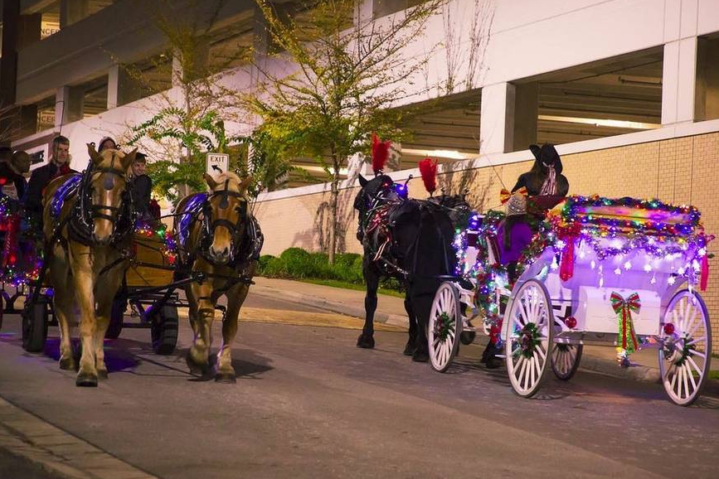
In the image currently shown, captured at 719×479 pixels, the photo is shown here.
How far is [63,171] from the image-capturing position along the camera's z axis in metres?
12.1

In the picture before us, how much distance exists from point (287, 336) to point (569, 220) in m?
5.74

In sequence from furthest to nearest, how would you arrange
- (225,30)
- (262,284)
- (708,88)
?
1. (225,30)
2. (262,284)
3. (708,88)

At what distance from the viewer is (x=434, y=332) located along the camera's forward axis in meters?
13.9

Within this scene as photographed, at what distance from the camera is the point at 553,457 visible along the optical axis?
8.66 m

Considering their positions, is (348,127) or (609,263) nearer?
(609,263)

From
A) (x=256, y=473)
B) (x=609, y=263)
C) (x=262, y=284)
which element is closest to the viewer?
(x=256, y=473)

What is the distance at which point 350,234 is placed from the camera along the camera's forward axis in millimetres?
31640

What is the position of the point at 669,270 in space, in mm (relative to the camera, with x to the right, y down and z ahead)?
(3156, 316, 12027)

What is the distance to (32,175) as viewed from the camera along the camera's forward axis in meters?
12.2

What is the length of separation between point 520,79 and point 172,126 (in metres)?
14.9

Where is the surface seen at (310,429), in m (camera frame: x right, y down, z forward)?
(-0.38, 1.47, 9.14)

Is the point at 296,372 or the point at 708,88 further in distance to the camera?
the point at 708,88

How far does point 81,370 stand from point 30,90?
41.7 ft

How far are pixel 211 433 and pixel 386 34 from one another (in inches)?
890

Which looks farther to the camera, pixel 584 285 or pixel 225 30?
pixel 225 30

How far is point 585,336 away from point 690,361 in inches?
42.3

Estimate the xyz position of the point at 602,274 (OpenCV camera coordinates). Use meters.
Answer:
(2.44, 0.35, 11.86)

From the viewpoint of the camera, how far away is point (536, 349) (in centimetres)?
1158

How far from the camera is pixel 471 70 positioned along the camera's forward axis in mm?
27364

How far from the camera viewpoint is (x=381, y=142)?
678 inches

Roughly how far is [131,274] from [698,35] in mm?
12089

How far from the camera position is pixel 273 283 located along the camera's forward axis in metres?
27.3
